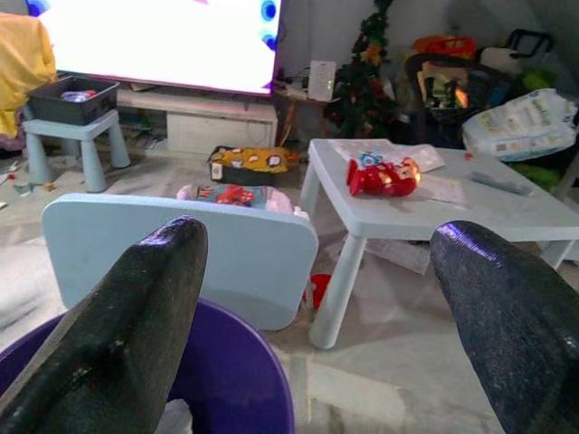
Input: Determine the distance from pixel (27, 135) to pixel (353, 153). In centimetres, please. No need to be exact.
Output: 130 cm
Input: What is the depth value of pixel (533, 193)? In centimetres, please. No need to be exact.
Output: 113 cm
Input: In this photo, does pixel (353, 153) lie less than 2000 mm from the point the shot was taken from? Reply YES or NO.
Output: YES
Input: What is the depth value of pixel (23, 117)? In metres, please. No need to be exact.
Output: 1.46 m
